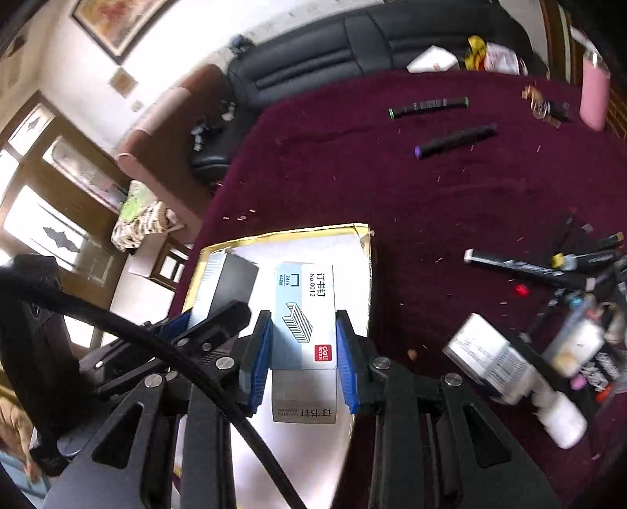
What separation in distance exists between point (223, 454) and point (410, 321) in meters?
0.189

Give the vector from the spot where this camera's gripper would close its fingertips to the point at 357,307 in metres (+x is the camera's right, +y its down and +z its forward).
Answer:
(0.043, 0.004, 0.060)

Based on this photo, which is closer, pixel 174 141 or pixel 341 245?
pixel 341 245

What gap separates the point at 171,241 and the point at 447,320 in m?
1.237

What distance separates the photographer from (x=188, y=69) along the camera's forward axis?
124.9 cm

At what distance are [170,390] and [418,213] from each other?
0.257 metres

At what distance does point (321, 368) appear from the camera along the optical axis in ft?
0.324

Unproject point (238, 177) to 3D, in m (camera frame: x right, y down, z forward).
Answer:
(-0.120, -0.150, 0.424)

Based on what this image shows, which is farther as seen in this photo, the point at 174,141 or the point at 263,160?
the point at 174,141

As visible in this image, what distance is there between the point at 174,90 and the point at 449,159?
1497mm

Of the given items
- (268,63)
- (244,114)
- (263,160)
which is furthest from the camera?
(244,114)

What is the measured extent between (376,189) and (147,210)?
1.763 metres

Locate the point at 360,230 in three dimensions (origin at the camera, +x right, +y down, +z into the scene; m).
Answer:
(0.053, -0.025, 0.215)

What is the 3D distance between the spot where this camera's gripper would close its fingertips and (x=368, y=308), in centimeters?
7.5

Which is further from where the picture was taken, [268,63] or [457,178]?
[268,63]

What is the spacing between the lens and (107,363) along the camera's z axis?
9.9cm

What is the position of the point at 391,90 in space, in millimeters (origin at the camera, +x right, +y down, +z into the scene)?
(169, -315, 351)

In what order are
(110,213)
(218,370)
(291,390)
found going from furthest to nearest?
(110,213), (291,390), (218,370)

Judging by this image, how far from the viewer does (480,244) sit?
0.187m

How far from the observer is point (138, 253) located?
115.8 centimetres

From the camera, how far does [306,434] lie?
179mm

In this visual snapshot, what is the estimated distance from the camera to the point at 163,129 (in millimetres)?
970

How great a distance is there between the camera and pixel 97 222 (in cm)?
201.6

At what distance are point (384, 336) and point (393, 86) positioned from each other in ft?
1.456

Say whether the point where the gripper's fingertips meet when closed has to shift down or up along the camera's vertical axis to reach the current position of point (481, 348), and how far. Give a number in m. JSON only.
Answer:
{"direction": "down", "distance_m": 0.027}

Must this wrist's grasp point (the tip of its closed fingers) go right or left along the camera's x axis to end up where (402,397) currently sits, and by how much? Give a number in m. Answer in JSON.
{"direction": "right", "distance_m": 0.029}

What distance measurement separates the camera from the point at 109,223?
2.157 metres
